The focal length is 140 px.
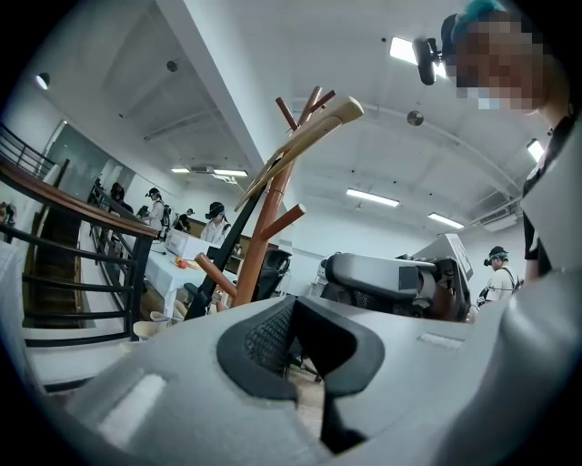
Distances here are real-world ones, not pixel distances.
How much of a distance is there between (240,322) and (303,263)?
385.5cm

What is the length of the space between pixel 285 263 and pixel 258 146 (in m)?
1.29

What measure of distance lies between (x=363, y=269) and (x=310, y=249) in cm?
383.7

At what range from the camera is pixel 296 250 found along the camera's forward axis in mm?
3907

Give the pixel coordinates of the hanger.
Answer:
[305, 141]

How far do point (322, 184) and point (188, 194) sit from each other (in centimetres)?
543.1

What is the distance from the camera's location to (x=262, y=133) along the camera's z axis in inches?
54.65

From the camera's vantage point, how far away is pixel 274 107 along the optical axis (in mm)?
1461

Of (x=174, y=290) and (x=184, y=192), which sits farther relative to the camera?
(x=184, y=192)

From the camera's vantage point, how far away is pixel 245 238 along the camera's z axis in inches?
173.02

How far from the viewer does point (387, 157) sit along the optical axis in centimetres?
219.1

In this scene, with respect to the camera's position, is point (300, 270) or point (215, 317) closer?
point (215, 317)

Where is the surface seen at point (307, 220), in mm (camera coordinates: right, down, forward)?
(458, -296, 4062)

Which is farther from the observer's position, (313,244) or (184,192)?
(184,192)

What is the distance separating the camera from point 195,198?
4.85 meters

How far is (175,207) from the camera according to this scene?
491.5cm

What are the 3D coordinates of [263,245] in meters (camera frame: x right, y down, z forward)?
(-0.050, 0.025, 0.233)

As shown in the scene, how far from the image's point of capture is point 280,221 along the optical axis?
8.12 inches
